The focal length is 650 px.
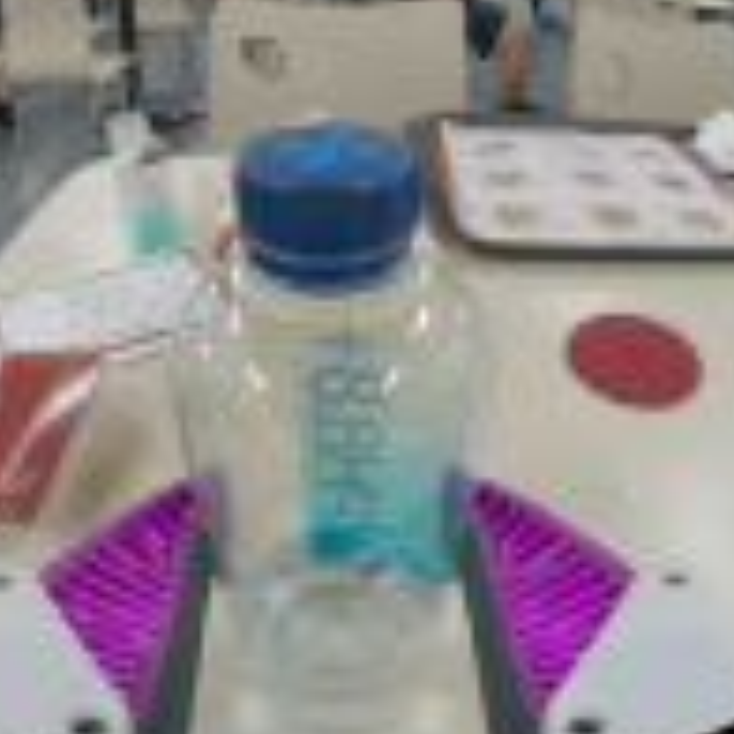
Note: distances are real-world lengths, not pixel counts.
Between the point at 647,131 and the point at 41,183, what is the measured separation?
237.5 cm

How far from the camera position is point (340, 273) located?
0.086m

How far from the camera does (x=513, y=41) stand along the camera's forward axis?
97.67 inches

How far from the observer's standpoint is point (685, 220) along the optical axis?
517 millimetres

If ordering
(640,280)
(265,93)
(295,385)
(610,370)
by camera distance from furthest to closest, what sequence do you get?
1. (265,93)
2. (640,280)
3. (610,370)
4. (295,385)

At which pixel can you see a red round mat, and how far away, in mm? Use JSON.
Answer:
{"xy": [632, 355], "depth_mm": 388}

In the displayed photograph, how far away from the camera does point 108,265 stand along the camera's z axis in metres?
0.457

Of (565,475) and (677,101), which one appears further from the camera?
(677,101)

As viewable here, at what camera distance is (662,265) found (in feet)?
1.550

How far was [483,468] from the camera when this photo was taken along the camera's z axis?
0.323 meters

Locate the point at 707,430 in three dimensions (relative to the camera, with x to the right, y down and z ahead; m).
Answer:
(0.192, 0.044, 0.337)

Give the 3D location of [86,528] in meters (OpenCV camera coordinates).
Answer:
(-0.129, 0.081, 0.283)

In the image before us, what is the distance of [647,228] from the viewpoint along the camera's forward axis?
502 millimetres

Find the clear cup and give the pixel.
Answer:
(340,505)

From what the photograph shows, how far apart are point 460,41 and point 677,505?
2.288 feet

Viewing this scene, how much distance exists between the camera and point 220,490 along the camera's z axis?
0.105 meters

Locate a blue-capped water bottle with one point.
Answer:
(325,415)

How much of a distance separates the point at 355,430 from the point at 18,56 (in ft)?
7.653

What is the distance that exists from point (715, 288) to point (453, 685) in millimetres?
361

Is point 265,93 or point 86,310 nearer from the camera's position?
point 86,310
